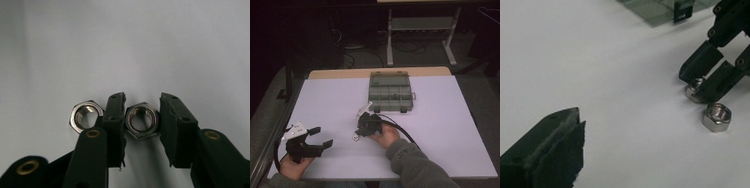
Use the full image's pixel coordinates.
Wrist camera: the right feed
closer one (the spot at (673,49), the held nut at (693,88)): The held nut at (693,88).
further back: the spot at (589,4) or the free nut at (718,117): The spot at (589,4).
the spot at (706,64) depth value: 9.5 inches.
the spot at (714,152) depth (from camera): 8.0 inches.
distance from camera to the spot at (731,166): 7.6 inches.
the held nut at (693,88) distance from the free nut at (718,117): 1.4 inches.
the spot at (623,74) camera distance: 10.3 inches.
